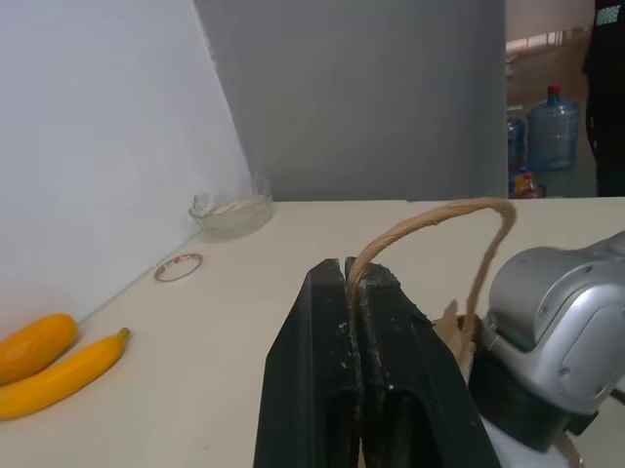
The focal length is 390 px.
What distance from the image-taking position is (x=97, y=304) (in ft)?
1.965

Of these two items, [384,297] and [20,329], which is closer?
[384,297]

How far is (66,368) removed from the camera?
43.6cm

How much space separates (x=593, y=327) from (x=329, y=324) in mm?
163

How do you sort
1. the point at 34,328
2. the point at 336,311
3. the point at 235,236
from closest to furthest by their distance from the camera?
the point at 336,311, the point at 34,328, the point at 235,236

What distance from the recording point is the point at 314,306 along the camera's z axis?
7.2 centimetres

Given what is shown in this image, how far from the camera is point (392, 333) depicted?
6.5cm

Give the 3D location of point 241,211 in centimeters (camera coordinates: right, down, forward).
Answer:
(-12.7, -4.4, 69.2)

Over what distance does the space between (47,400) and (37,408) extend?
0.042 feet

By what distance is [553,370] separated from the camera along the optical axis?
0.178m

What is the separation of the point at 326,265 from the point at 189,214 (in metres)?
0.677

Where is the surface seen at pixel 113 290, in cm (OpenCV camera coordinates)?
(-32.5, 9.0, 62.5)

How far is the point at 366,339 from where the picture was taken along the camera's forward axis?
0.066 meters

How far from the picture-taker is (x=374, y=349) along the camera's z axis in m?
0.063

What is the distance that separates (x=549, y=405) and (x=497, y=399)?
0.074ft

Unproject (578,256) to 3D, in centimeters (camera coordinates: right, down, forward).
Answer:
(13.1, 1.1, 18.8)

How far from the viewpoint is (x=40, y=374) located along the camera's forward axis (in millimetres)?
436

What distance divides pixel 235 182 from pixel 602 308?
0.753m

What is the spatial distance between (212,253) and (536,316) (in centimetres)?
57.3

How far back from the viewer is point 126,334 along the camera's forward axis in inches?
19.59

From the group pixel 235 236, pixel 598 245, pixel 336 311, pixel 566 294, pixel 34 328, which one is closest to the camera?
pixel 336 311

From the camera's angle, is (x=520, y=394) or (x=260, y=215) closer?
(x=520, y=394)

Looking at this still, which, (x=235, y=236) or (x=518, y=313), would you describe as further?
(x=235, y=236)
